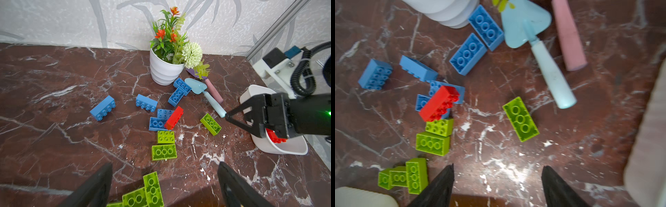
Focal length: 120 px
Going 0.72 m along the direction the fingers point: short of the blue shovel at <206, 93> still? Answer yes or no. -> no
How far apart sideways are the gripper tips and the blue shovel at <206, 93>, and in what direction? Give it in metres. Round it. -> Looks like 0.16 m right.
